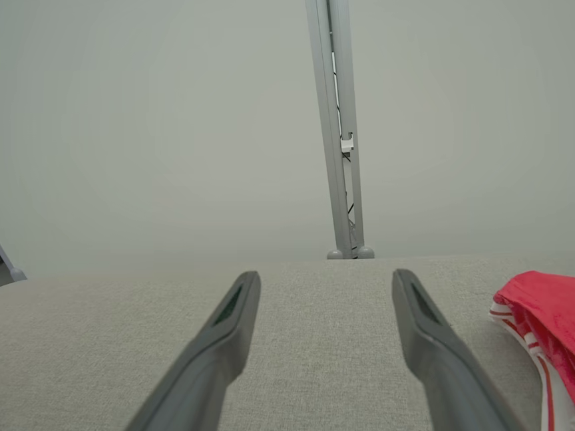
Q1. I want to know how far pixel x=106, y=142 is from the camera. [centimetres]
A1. 81.7 centimetres

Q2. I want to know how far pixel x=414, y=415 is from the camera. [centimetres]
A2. 21.2 centimetres

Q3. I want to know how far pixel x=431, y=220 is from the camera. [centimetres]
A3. 70.4 centimetres

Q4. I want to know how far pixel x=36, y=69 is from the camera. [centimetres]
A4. 79.1 centimetres

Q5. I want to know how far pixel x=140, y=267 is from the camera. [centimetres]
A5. 92.6 centimetres

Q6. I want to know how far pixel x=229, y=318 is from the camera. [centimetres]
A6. 8.5 centimetres

